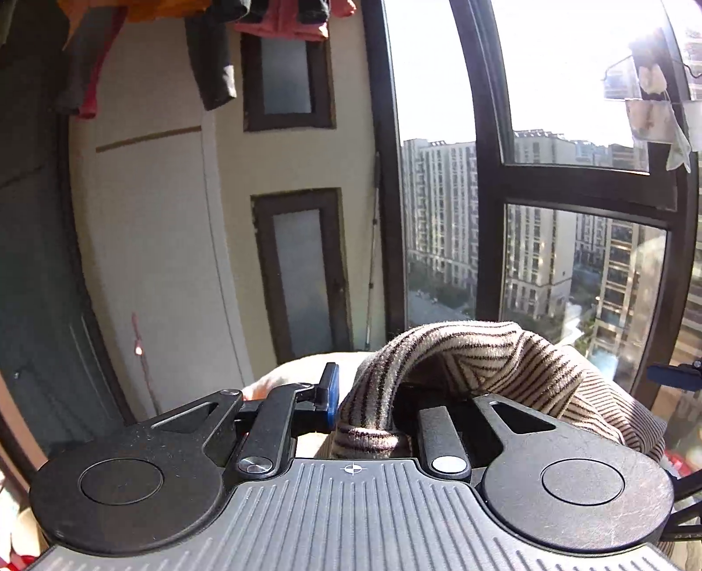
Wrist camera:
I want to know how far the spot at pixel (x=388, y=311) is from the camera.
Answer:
73.7 in.
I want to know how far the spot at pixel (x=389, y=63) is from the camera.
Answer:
55.8 in.
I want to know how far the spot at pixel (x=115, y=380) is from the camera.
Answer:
48.1 in.
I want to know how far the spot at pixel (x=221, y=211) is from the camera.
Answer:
53.3 in.
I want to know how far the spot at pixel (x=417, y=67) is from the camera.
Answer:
51.2 in.
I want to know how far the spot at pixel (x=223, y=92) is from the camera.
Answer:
29.3 in.
